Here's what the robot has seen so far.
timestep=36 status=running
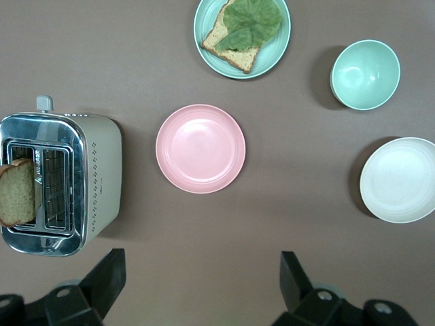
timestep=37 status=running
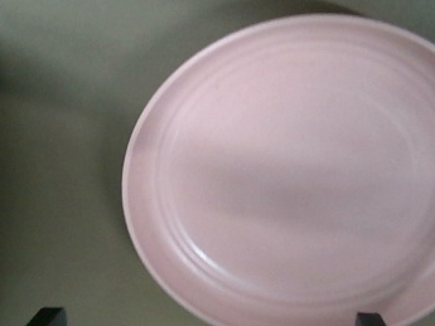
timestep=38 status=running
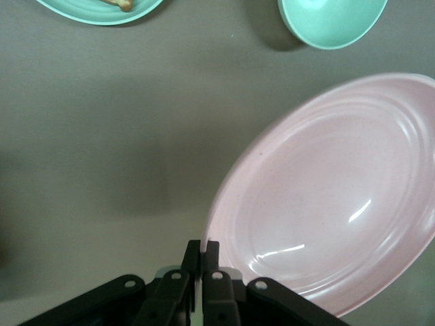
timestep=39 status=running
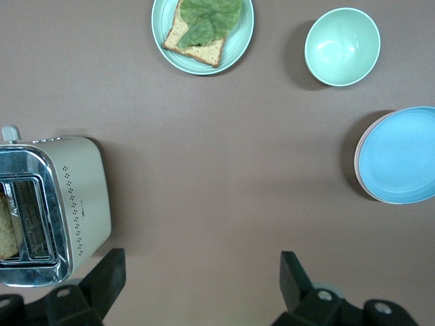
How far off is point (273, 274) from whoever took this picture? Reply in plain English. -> Around 62.1 cm.
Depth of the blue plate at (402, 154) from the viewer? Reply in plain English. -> Looks like 54.4 cm.
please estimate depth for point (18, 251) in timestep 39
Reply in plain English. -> The camera is 45.6 cm from point (18, 251) in timestep 39.
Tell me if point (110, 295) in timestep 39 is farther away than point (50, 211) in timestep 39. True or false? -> False.
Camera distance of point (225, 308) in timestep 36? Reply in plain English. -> Somewhere near 66.8 cm.
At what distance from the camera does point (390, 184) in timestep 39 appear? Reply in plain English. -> Maybe 55.5 cm.
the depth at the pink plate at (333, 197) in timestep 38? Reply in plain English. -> 17.2 cm or so.
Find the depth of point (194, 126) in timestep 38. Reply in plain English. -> Estimated at 38.0 cm.
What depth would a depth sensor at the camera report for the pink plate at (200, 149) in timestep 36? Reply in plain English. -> 60.3 cm.
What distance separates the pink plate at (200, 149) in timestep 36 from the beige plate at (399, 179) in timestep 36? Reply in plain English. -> Close to 45.6 cm.
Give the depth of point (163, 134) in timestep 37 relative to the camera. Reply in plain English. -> Looks like 25.4 cm.
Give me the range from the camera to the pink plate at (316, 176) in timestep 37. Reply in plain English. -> Its depth is about 27.0 cm.
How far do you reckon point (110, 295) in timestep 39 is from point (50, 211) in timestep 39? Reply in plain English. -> Best guess: 37.0 cm.
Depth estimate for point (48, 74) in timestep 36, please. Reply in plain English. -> Somewhere near 58.3 cm.
